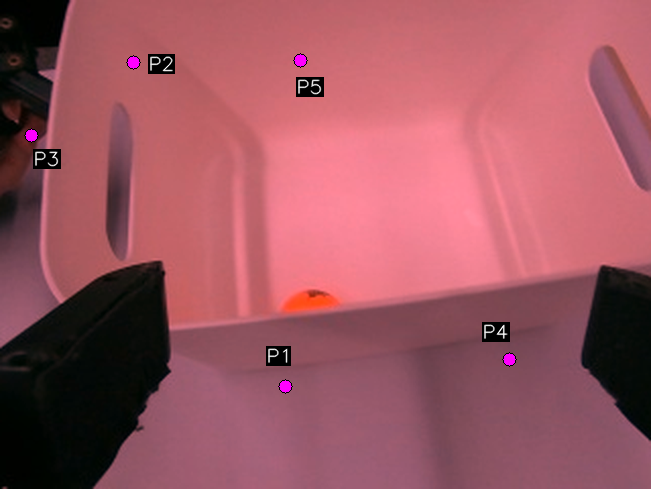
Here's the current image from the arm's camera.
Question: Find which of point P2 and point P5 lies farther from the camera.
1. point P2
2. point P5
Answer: 2. point P5

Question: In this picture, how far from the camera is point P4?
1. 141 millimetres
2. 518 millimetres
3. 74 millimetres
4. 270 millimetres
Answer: 4. 270 millimetres

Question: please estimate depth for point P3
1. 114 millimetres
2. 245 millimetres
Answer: 2. 245 millimetres

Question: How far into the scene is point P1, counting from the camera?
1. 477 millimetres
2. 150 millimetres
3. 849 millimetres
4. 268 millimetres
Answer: 4. 268 millimetres

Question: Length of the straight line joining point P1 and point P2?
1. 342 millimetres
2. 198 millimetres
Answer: 2. 198 millimetres

